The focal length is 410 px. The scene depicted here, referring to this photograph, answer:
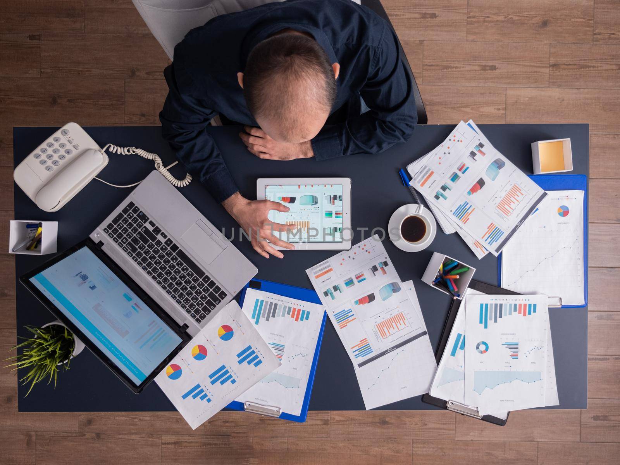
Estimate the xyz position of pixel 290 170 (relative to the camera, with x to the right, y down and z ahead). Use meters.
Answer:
(-0.06, -0.18, 1.20)

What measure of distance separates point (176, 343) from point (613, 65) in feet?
7.38

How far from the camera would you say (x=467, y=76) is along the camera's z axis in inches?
76.0

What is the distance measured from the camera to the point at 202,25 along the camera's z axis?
1126 millimetres

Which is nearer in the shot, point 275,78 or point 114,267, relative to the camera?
point 275,78

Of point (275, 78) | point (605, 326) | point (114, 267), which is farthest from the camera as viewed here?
point (605, 326)

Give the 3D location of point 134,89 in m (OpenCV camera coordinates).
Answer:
(-0.83, -0.68, 1.93)

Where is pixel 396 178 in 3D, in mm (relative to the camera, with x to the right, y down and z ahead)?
(254, -158, 1202)

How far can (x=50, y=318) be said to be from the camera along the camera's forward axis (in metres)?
1.20

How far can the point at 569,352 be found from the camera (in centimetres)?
120

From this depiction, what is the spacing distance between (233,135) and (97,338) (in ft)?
2.22

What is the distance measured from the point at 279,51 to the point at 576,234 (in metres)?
1.01

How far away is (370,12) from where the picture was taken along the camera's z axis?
1015 millimetres

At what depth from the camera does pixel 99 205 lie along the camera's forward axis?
1212 mm

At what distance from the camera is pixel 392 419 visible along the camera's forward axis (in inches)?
75.0

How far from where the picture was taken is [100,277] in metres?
1.11

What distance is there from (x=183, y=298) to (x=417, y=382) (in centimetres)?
73

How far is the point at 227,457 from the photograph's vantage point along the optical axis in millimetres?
1906

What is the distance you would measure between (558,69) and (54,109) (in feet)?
7.83

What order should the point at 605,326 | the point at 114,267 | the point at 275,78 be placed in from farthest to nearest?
the point at 605,326, the point at 114,267, the point at 275,78

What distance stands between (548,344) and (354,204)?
699 mm

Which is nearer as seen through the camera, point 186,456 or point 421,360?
point 421,360
